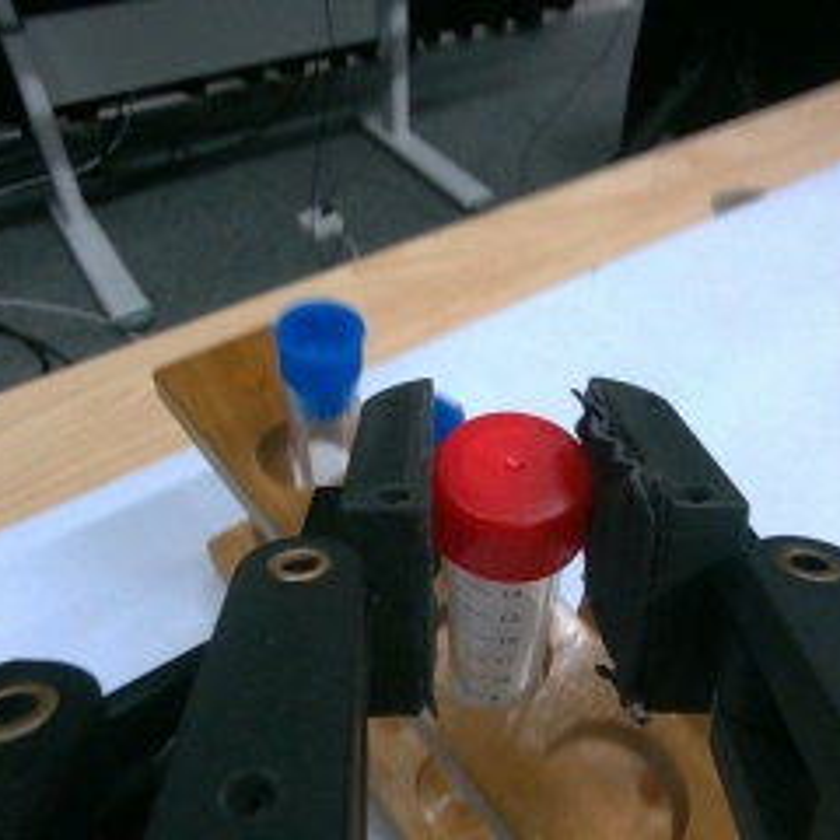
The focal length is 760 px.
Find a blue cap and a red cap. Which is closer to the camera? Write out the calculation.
Blue cap: pixel (320, 327), depth ≈ 12.9 cm
Red cap: pixel (512, 505), depth ≈ 8.8 cm
Comparison: 8.8 < 12.9
Closer to the camera: red cap
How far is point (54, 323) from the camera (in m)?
1.337
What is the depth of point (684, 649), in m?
0.078
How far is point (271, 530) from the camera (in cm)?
15.4
